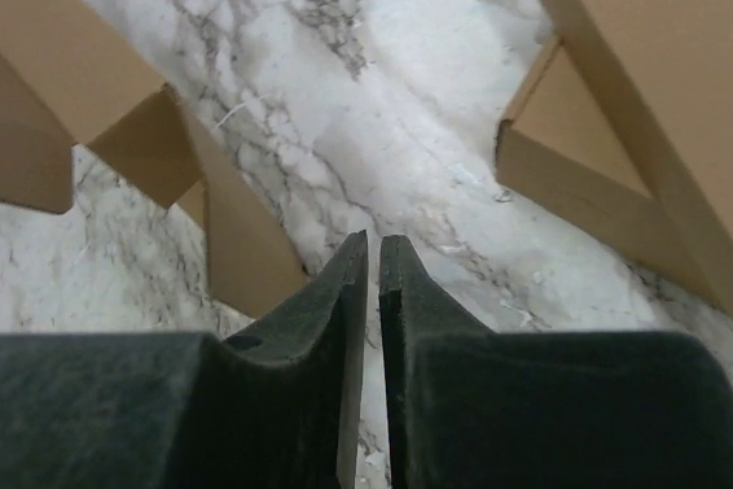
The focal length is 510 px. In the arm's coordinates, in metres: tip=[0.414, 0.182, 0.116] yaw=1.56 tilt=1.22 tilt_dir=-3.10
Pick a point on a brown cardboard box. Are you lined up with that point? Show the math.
Brown cardboard box: pixel (64, 81)
Where the gripper would land if it went straight down: (413, 287)
Offset right in the image ≈ -0.083 m
Offset up in the image ≈ 0.042 m
Image right, in the arm's axes = (cos(yaw), sin(yaw)) = (cos(1.56), sin(1.56)) = (0.011, 1.000)
Image up, in the arm's axes = (-sin(yaw), cos(yaw)) = (-1.000, 0.011)
Move = offset right × image right + offset up × image up = -0.083 × (0.011, 1.000) + 0.042 × (-1.000, 0.011) = (-0.043, -0.083) m
New position = tip + move = (0.414, 0.182) + (-0.043, -0.083) = (0.371, 0.099) m
Length of the move = √((-0.043)² + (-0.083)²) = 0.093 m
Lined up (within 0.02 m)? 0.093 ≥ 0.02, so no
